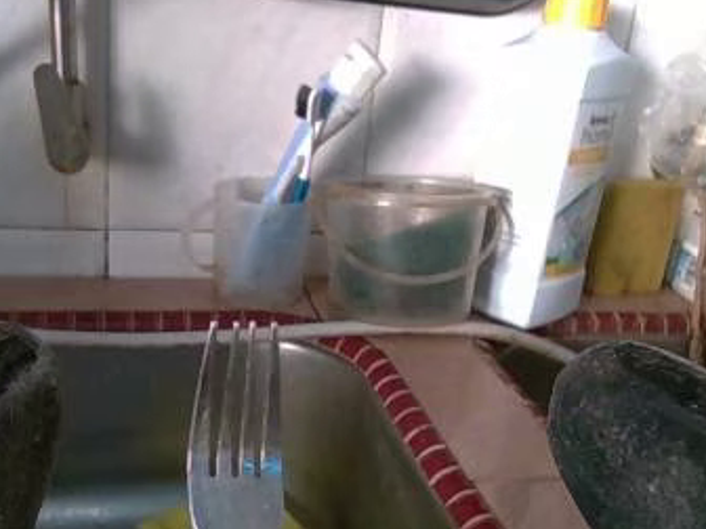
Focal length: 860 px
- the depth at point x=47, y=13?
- Around 54.7 centimetres
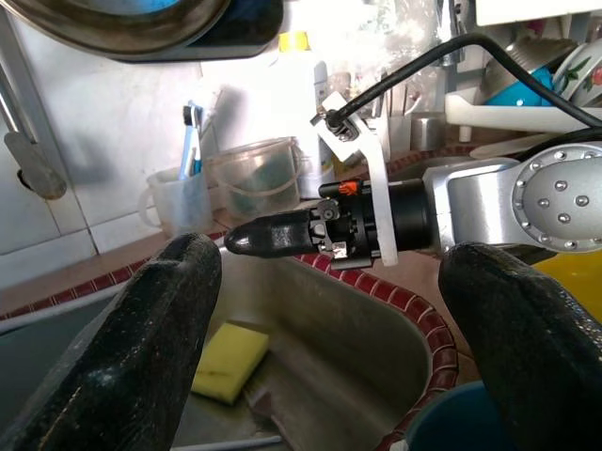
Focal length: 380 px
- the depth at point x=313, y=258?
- Around 41.4 centimetres
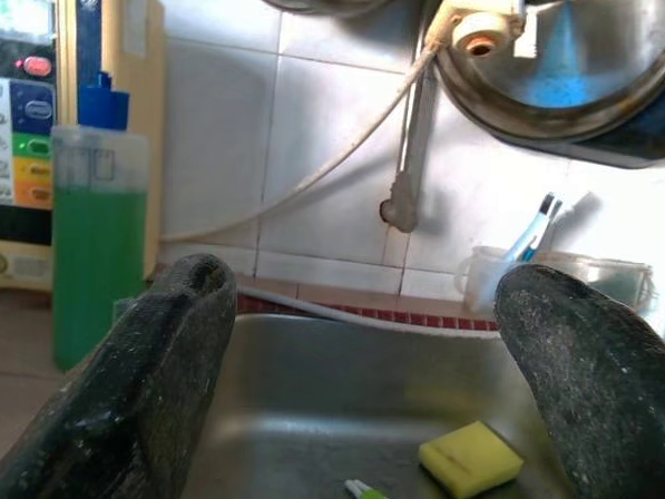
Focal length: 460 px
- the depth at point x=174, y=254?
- Around 55.7 centimetres
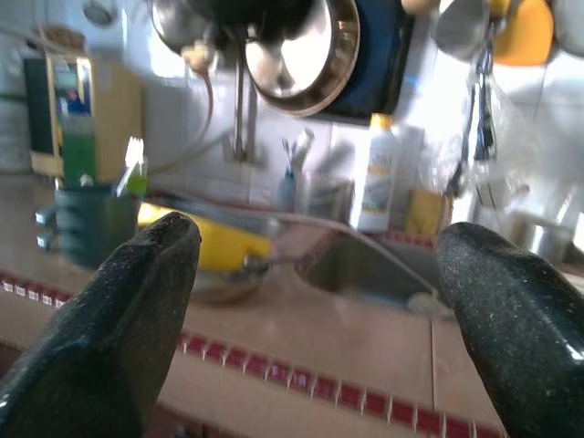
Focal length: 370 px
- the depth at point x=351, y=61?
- Around 70.6 centimetres
